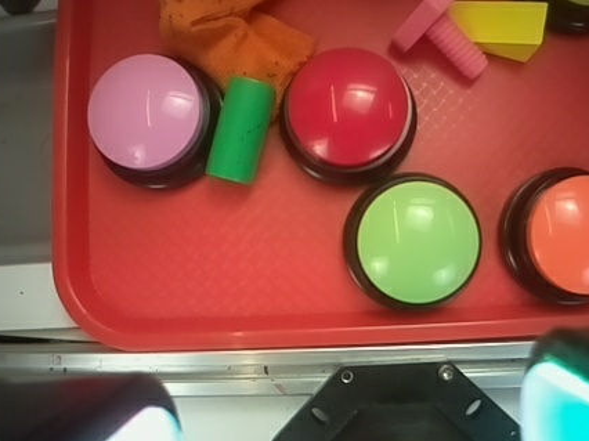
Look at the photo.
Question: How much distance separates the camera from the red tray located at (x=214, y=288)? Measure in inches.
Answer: 11.3

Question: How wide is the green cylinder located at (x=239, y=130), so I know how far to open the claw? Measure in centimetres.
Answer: 2.8

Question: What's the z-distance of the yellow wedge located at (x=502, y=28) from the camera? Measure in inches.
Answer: 11.2

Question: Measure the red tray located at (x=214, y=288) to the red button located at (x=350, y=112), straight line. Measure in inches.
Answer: 5.4

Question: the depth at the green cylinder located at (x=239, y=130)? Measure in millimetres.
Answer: 261

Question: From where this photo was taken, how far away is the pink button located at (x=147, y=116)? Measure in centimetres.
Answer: 26.3

